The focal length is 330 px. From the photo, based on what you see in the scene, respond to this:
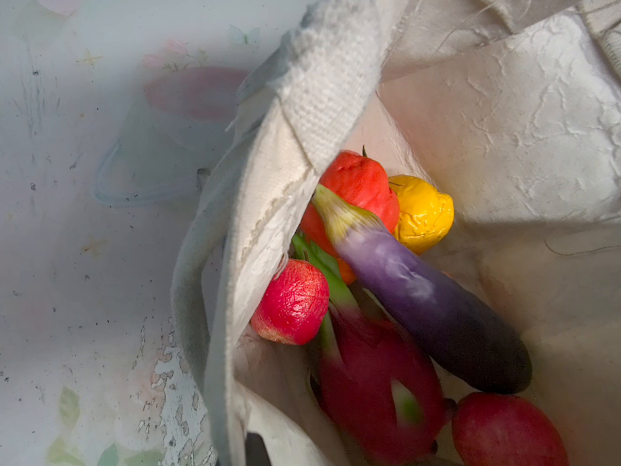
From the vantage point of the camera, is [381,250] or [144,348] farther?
[144,348]

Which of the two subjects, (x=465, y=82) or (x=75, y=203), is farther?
(x=75, y=203)

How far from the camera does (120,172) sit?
31.8 centimetres

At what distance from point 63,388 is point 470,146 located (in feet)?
1.24

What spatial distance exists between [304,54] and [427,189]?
0.19 metres

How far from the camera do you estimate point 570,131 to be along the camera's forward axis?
245mm

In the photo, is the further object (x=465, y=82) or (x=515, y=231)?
(x=515, y=231)

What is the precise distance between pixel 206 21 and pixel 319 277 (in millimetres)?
398

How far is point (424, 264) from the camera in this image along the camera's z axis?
20.3cm

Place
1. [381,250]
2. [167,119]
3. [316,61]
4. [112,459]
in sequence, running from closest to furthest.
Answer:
[316,61]
[381,250]
[112,459]
[167,119]

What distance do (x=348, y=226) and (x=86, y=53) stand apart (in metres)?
0.39

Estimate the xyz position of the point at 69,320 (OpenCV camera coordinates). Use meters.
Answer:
(-0.217, 0.073, 0.252)

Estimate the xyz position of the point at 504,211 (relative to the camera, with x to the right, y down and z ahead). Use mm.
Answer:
(139, -13, 283)

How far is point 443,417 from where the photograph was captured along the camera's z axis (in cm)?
20.9

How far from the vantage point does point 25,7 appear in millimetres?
352

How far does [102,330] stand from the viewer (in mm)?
259

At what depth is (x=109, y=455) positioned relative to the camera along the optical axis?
9.01 inches

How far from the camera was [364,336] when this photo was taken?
21.0 centimetres

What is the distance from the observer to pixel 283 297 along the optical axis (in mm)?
192

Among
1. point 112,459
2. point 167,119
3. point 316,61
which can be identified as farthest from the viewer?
point 167,119

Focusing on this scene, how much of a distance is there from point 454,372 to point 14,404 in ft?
1.08

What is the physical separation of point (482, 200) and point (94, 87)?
40.3 centimetres

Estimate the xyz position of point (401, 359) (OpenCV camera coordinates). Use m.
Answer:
(0.052, 0.071, 0.205)
